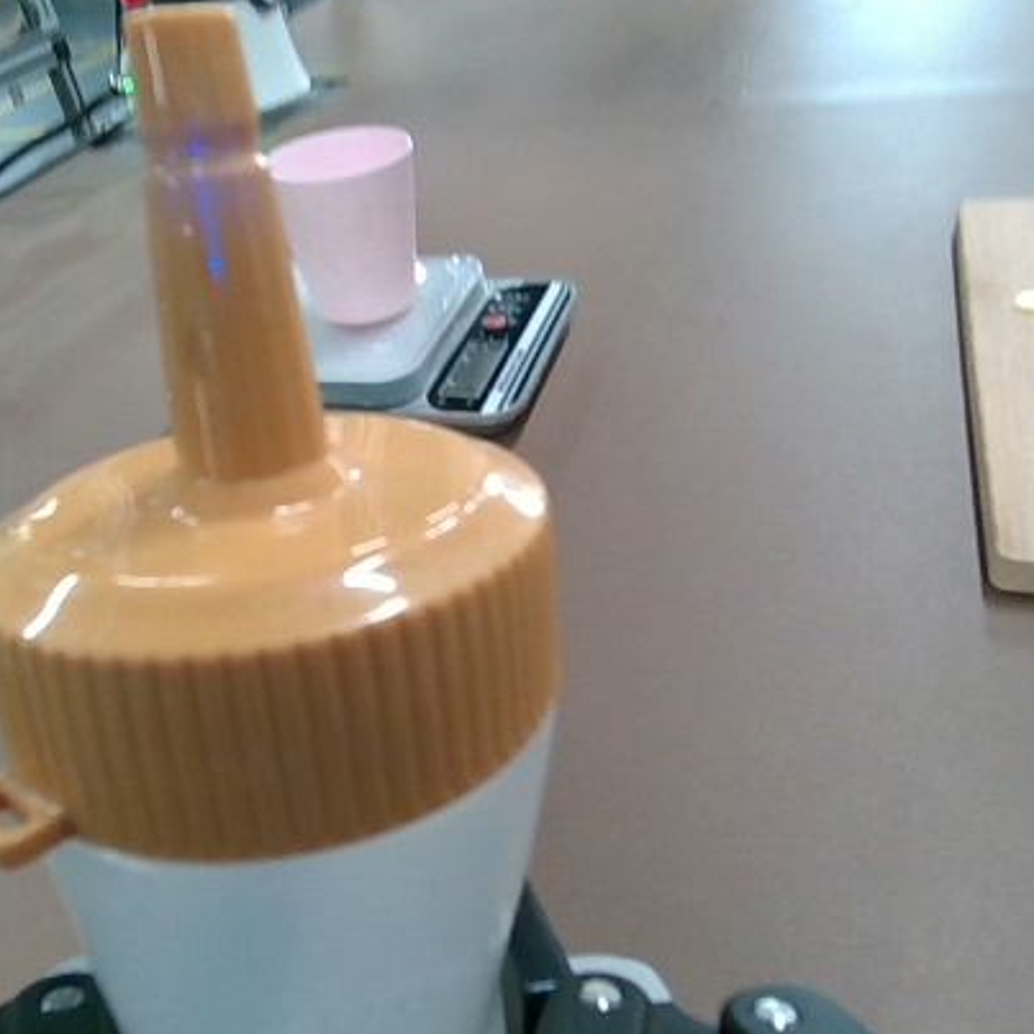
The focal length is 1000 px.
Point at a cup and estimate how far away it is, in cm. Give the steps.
Position in the image: (347, 198)
Edge pixels: (340, 129), (349, 324)
Size in the image = √((349 - 340)² + (324 - 129)²) = 195 px
True size ≈ 10.1 cm
Distance = focal length · true size / size in the image = 1000 · 10.1 / 195 = 51.8 cm
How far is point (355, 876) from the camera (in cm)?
8.4
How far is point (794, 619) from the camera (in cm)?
36.8
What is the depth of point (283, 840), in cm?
7.9
